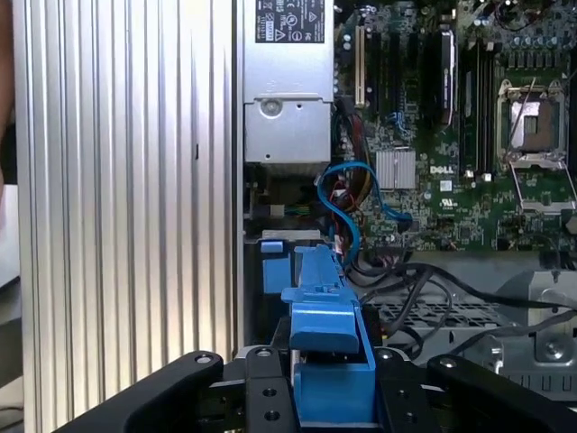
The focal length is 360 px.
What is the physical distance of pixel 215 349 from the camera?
423 millimetres

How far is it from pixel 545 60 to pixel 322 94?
1.013ft

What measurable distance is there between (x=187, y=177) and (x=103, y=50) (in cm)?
18.0

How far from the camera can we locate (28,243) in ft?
1.390

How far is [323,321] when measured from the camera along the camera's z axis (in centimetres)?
10.6

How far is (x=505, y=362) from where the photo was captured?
329mm

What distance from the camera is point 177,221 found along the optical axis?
42.0 cm

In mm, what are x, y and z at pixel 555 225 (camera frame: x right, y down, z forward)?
(309, 5, 408)

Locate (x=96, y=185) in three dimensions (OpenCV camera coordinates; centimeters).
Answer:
(-22.8, -4.3, 42.2)

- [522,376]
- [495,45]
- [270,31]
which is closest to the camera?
[270,31]

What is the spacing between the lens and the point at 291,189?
15.76 inches

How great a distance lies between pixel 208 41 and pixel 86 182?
22.0 centimetres

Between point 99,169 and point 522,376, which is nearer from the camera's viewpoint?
point 522,376

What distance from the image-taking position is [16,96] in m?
0.417

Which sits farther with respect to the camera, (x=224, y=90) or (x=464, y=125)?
(x=224, y=90)

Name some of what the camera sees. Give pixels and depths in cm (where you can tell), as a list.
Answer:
- main board [469, 118]: 38.5 cm
- blue cable [350, 226]

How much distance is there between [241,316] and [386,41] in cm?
33.4

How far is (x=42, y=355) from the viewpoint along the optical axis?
16.67 inches
